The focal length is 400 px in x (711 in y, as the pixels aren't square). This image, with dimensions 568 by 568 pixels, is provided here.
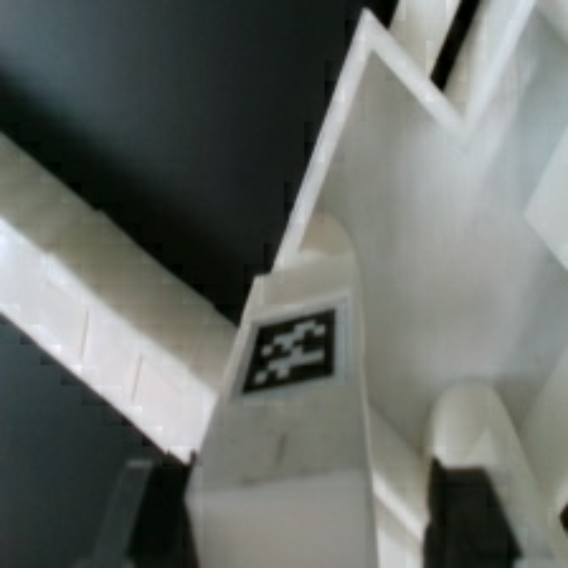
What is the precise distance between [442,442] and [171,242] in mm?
111

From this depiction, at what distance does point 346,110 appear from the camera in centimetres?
11.4

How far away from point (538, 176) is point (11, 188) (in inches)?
7.19

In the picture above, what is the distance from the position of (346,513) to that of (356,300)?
1.67 inches

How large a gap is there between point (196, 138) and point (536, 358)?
0.439 feet

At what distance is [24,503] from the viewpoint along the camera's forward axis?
19.7cm

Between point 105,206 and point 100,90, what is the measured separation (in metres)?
0.025

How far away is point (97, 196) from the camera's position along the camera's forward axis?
0.158 metres

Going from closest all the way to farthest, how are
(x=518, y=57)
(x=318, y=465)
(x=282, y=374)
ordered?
(x=318, y=465)
(x=282, y=374)
(x=518, y=57)

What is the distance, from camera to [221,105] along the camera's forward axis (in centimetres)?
14.5

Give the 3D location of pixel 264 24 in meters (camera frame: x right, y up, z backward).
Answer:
(-0.008, 0.049, -0.138)

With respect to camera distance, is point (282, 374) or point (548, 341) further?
point (548, 341)

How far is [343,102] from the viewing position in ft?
0.373

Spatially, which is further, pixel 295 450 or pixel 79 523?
pixel 79 523

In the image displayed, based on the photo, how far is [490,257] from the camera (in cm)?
14.3

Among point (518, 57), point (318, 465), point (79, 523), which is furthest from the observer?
point (79, 523)

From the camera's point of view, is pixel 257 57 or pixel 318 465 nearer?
pixel 318 465

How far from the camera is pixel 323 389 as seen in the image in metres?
0.079

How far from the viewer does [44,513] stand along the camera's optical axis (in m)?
0.197

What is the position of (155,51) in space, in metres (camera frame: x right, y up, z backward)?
(-0.047, 0.046, -0.144)

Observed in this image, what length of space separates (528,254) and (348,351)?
3.61 inches

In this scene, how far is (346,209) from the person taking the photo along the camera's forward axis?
14.6cm

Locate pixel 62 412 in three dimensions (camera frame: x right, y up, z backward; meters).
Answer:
(-0.103, -0.034, -0.183)
